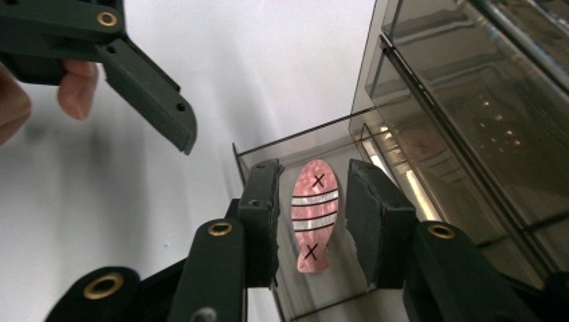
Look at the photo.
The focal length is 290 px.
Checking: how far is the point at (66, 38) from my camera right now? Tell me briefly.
Maybe 9.4 centimeters.
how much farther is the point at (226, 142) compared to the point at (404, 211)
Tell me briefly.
11.1 centimeters behind.
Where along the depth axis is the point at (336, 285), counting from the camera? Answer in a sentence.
It's roughly 13.4 centimeters from the lens.
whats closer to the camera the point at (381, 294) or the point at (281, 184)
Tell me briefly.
The point at (381, 294), by the look of it.
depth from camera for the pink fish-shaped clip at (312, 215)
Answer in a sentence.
It's about 13.6 centimeters away.
